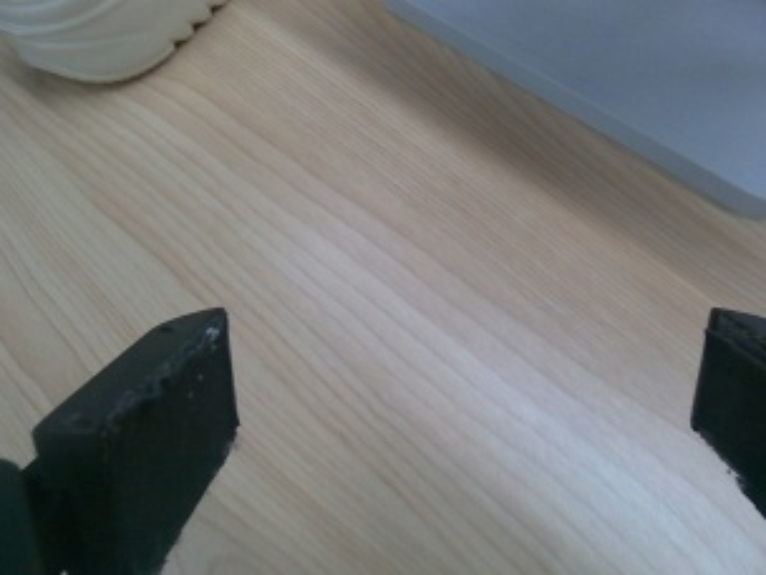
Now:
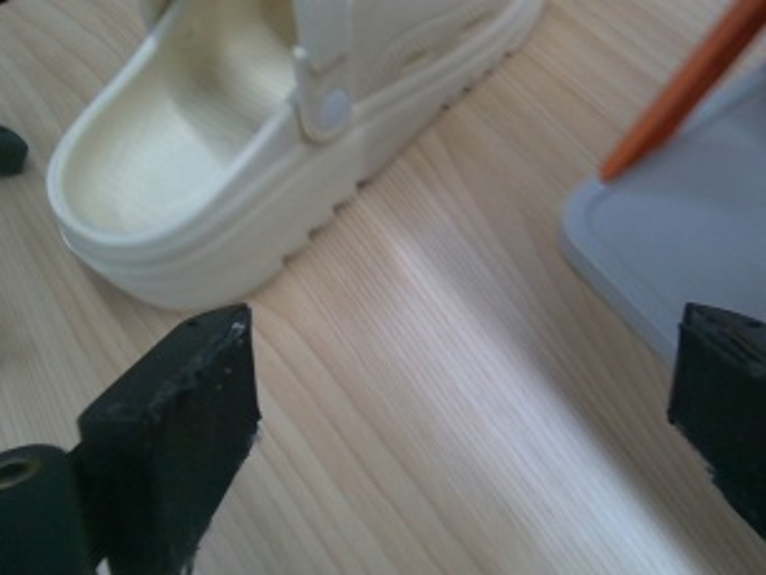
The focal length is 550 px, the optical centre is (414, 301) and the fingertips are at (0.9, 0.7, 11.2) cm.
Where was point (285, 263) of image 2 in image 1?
[177, 47]
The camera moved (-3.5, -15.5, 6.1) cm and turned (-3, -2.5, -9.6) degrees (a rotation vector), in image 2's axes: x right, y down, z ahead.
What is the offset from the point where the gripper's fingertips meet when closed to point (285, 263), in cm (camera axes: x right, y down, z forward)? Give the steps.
In image 1: (177, 47)
Lens distortion: small
Corrected for the turn = (177, 47) rotated by (3, 2.5, 9.6) degrees = (247, -19)
Disparity in y = -19 - 263 = -282 px
Pixels from centre = -19 - 301 = -320 px
Depth = (focal length × move down - pixels from centre × move ahead) / disparity = (550 × (-15.5) - (-320) × 6.1) / (-282) = (-8525 - (-1952)) / (-282) = -6573 / (-282) = 23.3 cm
Right of the camera = (x - centre x) × depth / focal length = (285 - 414) × 23.3 / 550 = -5.5 cm
Down from the camera = (y - centre y) × depth / focal length = (263 - 301) × 23.3 / 550 = -1.6 cm
Offset = (right, down, depth) - fingertips = (-5.5, -1.6, 23.3) - (0.9, 0.7, 11.2) = (-6.4, -2.3, 12.1) cm
Would the fingertips close on that exact spot? no
